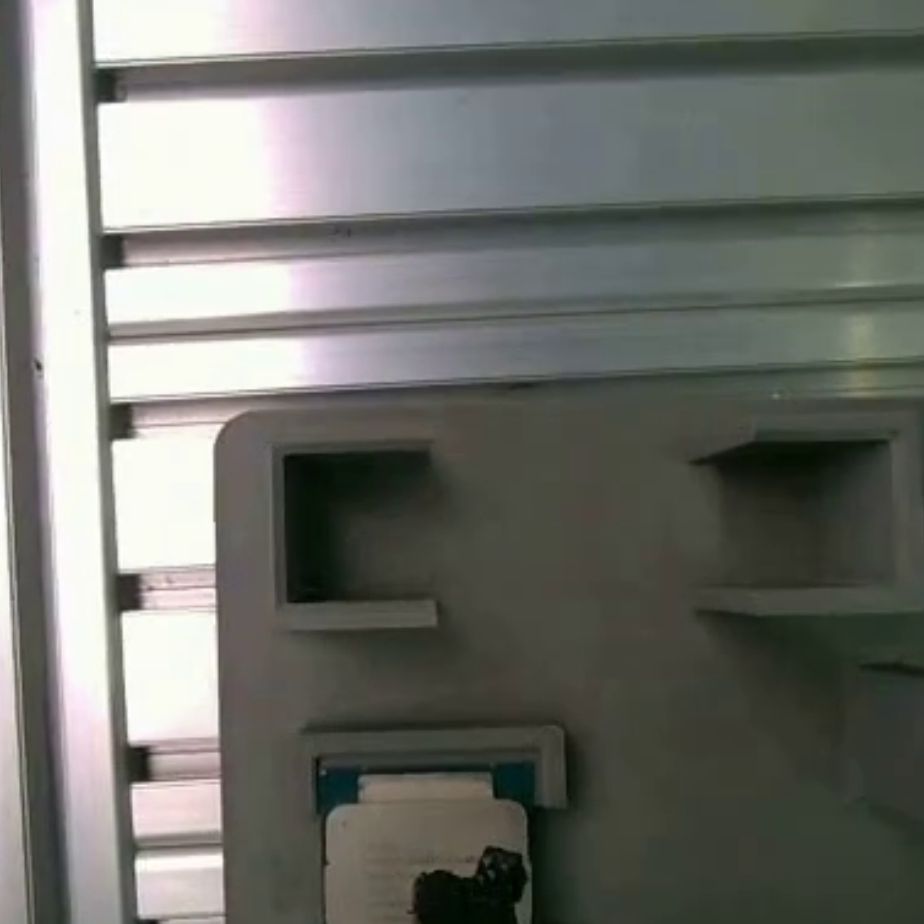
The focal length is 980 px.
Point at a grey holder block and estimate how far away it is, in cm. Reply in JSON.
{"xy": [814, 491], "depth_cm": 21.7}
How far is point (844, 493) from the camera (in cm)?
20.3
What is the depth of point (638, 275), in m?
0.23
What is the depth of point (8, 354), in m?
0.23
